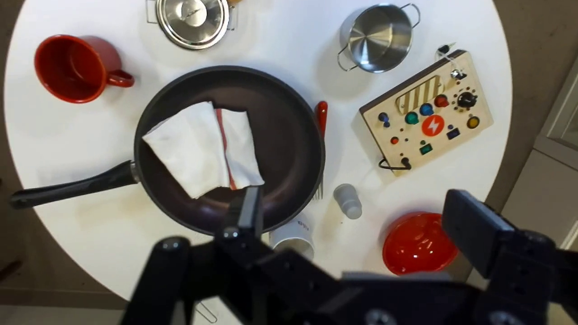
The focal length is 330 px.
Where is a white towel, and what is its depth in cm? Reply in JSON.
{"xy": [199, 141], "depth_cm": 55.2}
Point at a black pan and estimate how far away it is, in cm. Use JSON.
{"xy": [240, 88], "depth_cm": 54.8}
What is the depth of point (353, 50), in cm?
48.9
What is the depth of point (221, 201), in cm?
62.2
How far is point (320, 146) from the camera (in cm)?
54.1
